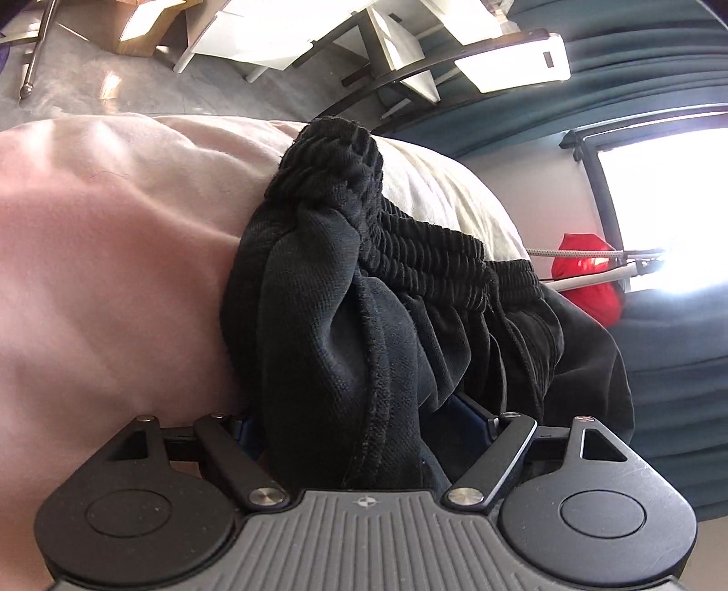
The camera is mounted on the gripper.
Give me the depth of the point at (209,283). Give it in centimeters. 11.7 centimeters.
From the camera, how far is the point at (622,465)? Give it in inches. 2.3 inches.
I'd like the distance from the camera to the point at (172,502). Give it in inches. 2.1 inches.
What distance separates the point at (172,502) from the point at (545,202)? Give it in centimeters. 177.5 centimeters.
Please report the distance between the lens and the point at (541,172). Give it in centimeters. 141.0 centimeters.
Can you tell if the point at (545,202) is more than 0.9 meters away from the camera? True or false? True.
